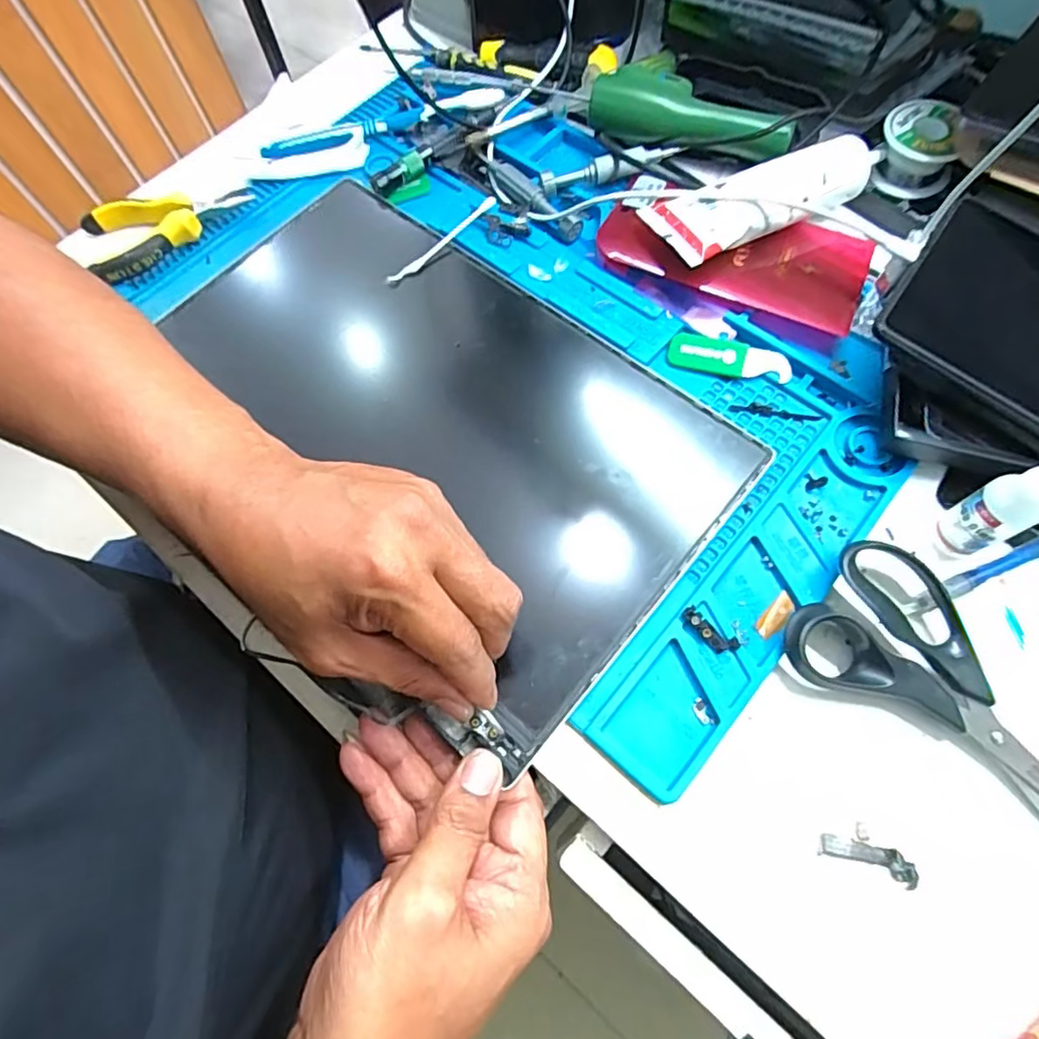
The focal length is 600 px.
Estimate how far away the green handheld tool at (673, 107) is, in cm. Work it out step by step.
Edge pixels: (589, 94), (794, 134)
Actual size across the view ~ 13.9 cm
Apparent size = sqrt((794 - 589)**2 + (134 - 94)**2) = 209 px
Distance from the camera = focal length * actual size / apparent size = 600 * 13.9 / 209 = 39.9 cm
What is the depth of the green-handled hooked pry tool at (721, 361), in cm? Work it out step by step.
Edge pixels: (667, 348), (791, 369)
Actual size across the view ~ 7.5 cm
Apparent size = sqrt((791 - 667)**2 + (369 - 348)**2) = 126 px
Distance from the camera = focal length * actual size / apparent size = 600 * 7.5 / 126 = 35.7 cm
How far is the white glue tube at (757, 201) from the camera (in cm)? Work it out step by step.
Edge pixels: (653, 232), (878, 154)
Actual size across the view ~ 15.0 cm
Apparent size = sqrt((878 - 653)**2 + (232 - 154)**2) = 238 px
Distance from the camera = focal length * actual size / apparent size = 600 * 15.0 / 238 = 37.8 cm
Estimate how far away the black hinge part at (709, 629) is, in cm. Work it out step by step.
Edge pixels: (682, 612), (736, 650)
Actual size across the view ~ 3.2 cm
Apparent size = sqrt((736 - 682)**2 + (650 - 612)**2) = 66 px
Distance from the camera = focal length * actual size / apparent size = 600 * 3.2 / 66 = 29.1 cm
